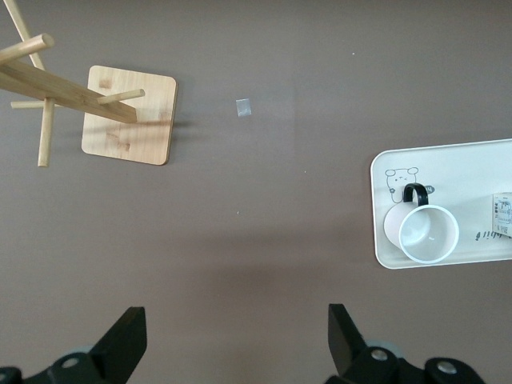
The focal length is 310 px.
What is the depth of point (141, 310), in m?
0.151
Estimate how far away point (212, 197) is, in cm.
57.9
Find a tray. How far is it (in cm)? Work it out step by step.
Position in the image: (461, 175)
Edge pixels: (439, 145), (449, 264)
Size in pixels = sqrt((449 - 439)^2 + (264 - 145)^2) = 119 px
Actual size: about 22.2 cm
Distance from the camera = focal length * actual size / size in pixels = 310 * 22.2 / 119 = 57.8 cm
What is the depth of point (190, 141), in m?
0.570
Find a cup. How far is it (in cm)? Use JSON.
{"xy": [422, 228], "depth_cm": 57.2}
